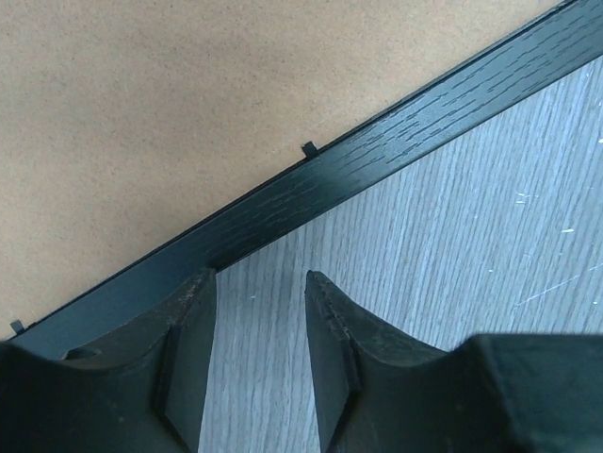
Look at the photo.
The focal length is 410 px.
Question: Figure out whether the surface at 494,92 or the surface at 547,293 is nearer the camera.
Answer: It looks like the surface at 494,92 is nearer.

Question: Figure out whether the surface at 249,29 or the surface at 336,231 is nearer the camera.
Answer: It looks like the surface at 249,29 is nearer.

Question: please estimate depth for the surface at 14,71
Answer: It's about 14 centimetres away.

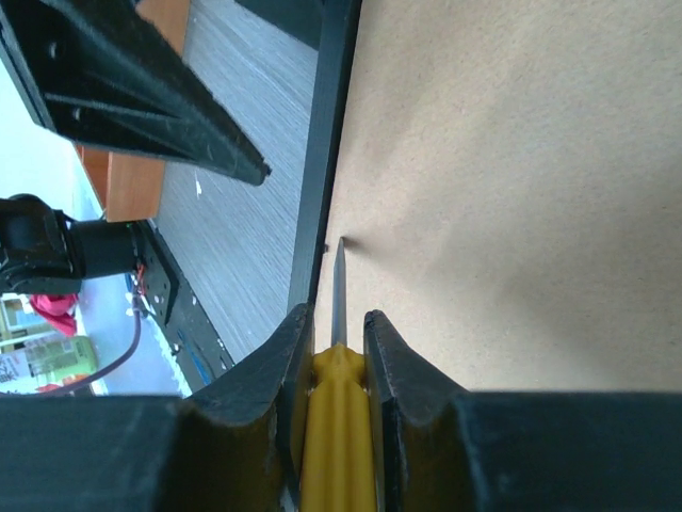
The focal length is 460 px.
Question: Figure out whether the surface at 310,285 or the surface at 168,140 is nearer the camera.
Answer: It looks like the surface at 168,140 is nearer.

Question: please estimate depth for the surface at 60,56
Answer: It's about 15 centimetres away.

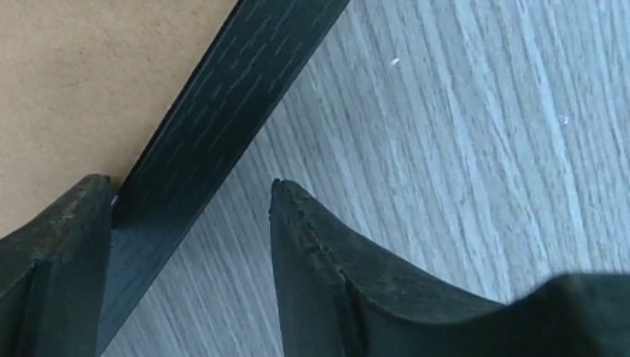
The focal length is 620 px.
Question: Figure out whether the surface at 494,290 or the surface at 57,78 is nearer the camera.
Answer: It looks like the surface at 57,78 is nearer.

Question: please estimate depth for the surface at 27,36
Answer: It's about 13 centimetres away.

